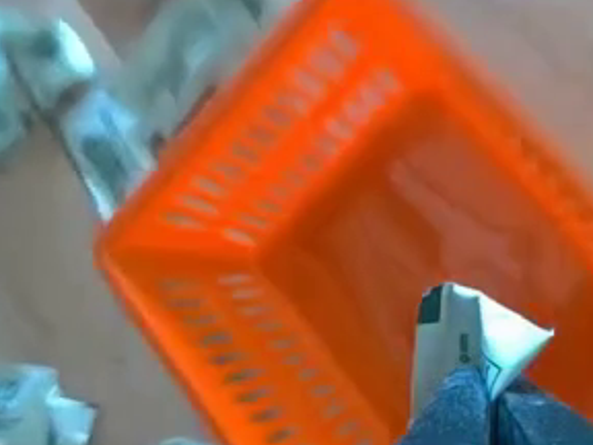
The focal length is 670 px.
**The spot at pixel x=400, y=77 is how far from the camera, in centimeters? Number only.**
21.4

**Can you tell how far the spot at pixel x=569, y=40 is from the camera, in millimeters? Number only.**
202

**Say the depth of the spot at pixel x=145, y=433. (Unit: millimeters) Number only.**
267

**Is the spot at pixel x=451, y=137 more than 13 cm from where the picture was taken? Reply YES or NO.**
YES

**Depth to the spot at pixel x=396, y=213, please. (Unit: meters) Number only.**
0.223

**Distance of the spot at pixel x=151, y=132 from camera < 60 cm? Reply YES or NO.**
YES

